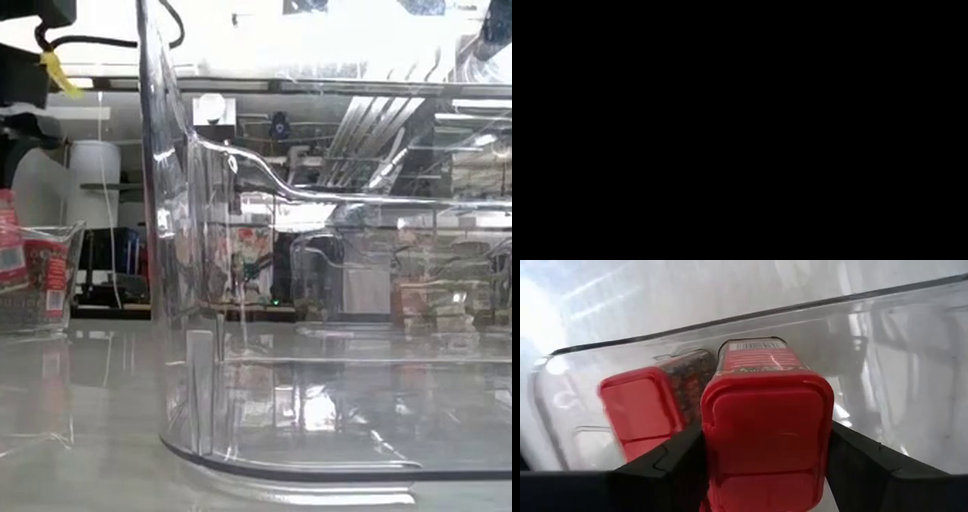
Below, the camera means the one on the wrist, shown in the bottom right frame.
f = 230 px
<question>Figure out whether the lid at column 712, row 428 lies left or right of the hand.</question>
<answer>From the hand's current position, the lid at column 712, row 428 is to the left.</answer>
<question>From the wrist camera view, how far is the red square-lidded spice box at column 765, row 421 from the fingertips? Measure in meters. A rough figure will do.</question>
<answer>The red square-lidded spice box at column 765, row 421 lies roughly 0.03 m from the fingertips.</answer>
